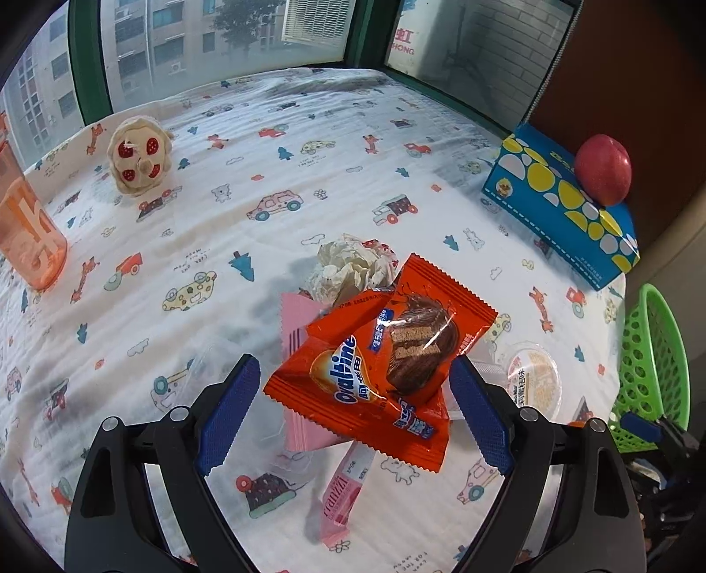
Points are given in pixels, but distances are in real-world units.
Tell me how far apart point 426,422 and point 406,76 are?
744mm

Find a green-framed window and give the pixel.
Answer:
(88, 66)

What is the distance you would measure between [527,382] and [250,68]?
2.179 ft

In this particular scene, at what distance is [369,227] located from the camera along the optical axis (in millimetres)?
246

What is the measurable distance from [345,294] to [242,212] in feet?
0.490

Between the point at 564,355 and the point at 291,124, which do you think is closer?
the point at 564,355

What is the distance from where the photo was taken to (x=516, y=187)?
27.3 centimetres

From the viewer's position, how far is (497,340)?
0.205 meters

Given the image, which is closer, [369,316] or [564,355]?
[369,316]

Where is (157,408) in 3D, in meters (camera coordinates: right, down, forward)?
(-0.134, 0.084, 0.134)

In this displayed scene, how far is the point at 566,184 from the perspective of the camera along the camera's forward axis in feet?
0.721

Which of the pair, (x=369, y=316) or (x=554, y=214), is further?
(x=554, y=214)

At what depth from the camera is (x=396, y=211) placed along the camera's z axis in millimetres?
262

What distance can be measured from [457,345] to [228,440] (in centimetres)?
11.3

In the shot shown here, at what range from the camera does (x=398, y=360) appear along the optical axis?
12.1 cm

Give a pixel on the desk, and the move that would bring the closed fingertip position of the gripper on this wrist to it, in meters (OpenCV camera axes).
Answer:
(308, 185), offset (-0.048, -0.137, 0.134)

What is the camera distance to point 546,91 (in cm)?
26.4

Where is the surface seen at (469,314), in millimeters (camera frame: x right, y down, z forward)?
(64, 16, 142)

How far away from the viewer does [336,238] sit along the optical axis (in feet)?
0.763
